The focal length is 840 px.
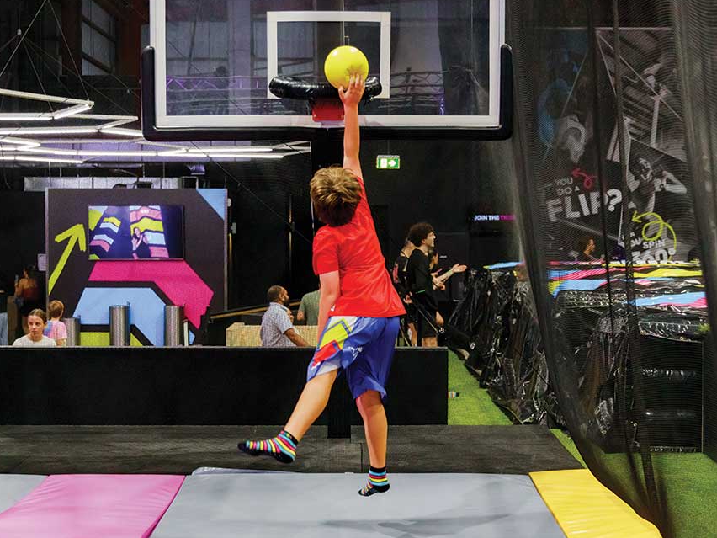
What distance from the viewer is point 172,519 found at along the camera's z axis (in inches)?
126

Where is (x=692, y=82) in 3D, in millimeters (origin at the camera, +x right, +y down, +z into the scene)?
(824, -460, 2097)

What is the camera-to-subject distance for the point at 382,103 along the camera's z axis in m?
4.44

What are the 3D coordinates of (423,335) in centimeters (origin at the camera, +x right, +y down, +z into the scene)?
(59, 60, 758)

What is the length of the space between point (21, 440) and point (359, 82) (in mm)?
2907

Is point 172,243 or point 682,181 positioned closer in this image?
point 682,181

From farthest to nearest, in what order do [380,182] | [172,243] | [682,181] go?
[380,182] → [172,243] → [682,181]

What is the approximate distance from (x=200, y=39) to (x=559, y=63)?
1.87m

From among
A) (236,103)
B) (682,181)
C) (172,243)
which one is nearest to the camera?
(682,181)

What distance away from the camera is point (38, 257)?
9.01 m

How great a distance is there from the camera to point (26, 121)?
8764 mm

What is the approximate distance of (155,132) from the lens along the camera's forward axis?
173 inches

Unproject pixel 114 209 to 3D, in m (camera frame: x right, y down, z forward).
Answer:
(-2.36, -0.58, 8.06)

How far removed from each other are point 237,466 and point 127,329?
13.3ft

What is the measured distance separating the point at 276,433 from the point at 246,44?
2.25 meters

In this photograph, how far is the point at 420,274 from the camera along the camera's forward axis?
283 inches

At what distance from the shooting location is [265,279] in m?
8.99

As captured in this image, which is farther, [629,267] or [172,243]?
[172,243]

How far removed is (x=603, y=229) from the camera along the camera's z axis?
322 centimetres

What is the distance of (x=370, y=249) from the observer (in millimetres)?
3168

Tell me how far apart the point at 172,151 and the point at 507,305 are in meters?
4.28

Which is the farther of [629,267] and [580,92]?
[580,92]

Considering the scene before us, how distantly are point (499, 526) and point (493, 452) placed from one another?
4.39ft
